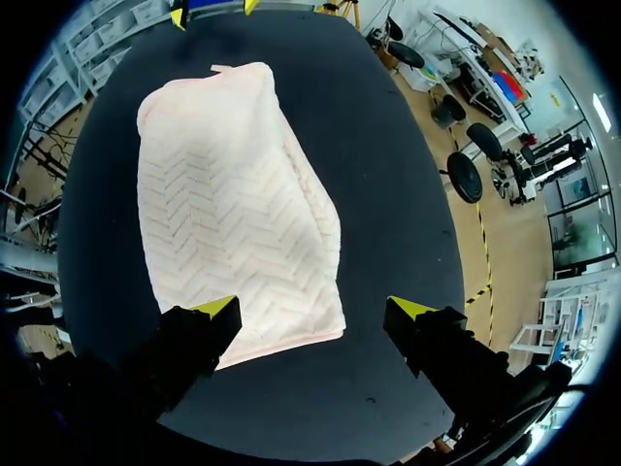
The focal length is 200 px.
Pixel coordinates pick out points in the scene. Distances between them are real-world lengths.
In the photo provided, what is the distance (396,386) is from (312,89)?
0.467 m

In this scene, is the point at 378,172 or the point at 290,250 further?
the point at 378,172

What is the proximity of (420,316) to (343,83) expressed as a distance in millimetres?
373

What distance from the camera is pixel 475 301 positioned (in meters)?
1.095

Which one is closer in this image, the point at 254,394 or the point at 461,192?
the point at 254,394

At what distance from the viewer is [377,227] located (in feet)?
0.805

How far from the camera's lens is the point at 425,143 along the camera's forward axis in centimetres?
30.3

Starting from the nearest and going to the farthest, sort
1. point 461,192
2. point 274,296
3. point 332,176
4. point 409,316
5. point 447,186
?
point 409,316, point 274,296, point 332,176, point 461,192, point 447,186

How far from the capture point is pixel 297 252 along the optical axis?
0.181m

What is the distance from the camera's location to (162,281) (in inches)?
5.70

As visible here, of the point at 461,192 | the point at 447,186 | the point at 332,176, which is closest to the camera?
the point at 332,176

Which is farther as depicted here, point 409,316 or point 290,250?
point 290,250

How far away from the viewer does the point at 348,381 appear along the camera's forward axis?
7.79 inches

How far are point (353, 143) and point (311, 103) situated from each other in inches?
3.66

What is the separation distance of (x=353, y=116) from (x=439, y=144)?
1367 millimetres

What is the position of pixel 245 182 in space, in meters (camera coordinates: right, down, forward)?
(-0.069, -0.048, 0.187)

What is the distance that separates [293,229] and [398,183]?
17.3 cm

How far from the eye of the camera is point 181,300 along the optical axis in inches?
5.81

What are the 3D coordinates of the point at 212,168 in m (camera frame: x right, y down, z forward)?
(-0.107, -0.065, 0.185)

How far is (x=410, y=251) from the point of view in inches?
9.81

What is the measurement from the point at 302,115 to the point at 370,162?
12.0 cm

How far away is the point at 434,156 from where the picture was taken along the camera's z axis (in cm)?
118.4

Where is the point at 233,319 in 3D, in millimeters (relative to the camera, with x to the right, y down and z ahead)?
(-41, 45, 91)
